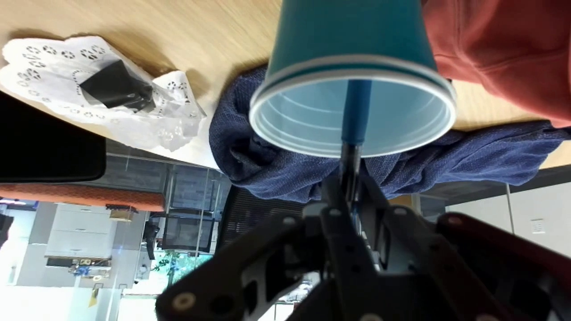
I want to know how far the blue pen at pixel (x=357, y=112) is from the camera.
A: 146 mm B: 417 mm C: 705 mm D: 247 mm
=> A
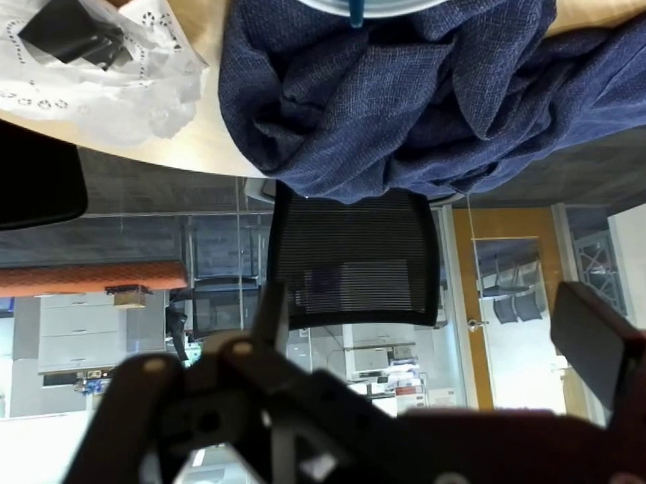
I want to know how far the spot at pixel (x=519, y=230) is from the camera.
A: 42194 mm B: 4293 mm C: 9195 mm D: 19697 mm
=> B
